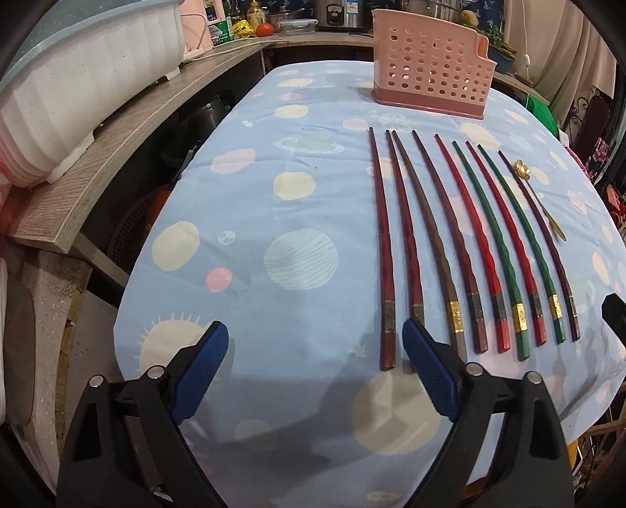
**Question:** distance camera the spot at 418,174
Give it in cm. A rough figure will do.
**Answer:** The camera is 20 centimetres from the spot at 418,174.

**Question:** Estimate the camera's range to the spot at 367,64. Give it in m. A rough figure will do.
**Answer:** About 0.43 metres from the camera.

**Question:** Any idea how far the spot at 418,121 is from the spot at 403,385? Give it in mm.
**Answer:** About 295 millimetres, straight-line.

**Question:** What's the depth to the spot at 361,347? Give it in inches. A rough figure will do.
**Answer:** The spot at 361,347 sits about 5 inches away.

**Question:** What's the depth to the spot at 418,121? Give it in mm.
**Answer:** Approximately 255 millimetres.

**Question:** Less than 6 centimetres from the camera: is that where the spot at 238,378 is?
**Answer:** No

